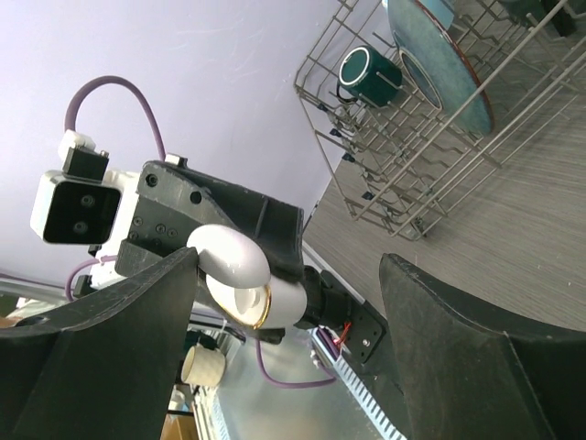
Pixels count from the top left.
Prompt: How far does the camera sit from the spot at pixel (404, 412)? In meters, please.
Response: 0.474 m

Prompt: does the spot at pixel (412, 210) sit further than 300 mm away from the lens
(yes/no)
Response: yes

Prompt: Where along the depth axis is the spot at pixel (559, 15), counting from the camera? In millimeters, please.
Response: 406 mm

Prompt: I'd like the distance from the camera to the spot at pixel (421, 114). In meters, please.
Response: 0.597 m

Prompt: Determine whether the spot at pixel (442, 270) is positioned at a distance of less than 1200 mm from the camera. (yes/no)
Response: yes

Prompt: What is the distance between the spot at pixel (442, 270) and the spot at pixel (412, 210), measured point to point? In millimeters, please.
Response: 110 mm

